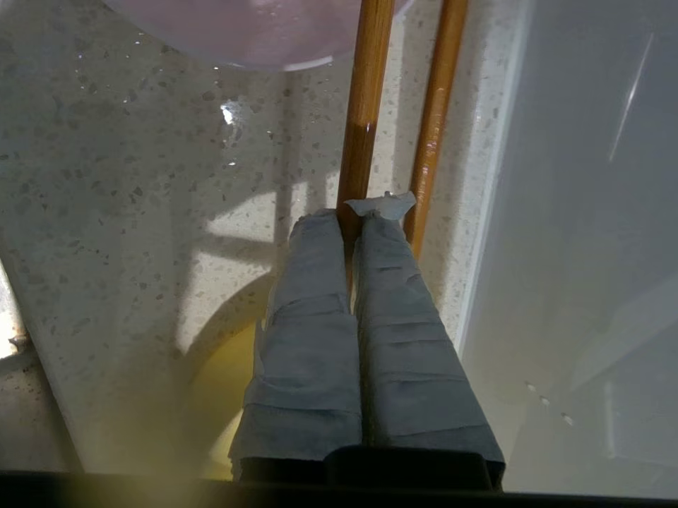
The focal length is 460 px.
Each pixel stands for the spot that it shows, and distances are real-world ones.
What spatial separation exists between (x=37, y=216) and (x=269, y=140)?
8.2 centimetres

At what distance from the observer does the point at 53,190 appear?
13.2 cm

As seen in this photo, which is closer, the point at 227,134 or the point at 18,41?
the point at 18,41

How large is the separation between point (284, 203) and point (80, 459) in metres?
0.137

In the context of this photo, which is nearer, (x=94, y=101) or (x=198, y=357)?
(x=94, y=101)

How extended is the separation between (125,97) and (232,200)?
5.2cm

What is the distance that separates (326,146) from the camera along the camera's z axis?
18.4 centimetres

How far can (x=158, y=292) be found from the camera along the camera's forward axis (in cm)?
16.6

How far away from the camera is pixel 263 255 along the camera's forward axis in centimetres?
18.7

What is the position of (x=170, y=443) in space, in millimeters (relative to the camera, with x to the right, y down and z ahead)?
(-79, 88, 204)

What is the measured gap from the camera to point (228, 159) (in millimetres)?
161

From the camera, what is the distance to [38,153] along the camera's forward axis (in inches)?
4.94

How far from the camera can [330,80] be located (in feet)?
0.565

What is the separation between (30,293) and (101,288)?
22 millimetres

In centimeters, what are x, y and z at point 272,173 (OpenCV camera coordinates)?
(-2.7, -3.2, 17.4)

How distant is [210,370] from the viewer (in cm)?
18.8

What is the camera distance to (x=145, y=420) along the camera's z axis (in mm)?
190

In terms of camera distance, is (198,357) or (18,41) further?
(198,357)

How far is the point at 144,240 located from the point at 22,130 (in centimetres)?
5.0

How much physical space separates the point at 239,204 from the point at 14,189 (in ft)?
0.240

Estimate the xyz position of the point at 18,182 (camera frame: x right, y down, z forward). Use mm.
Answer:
(-95, -21, 126)
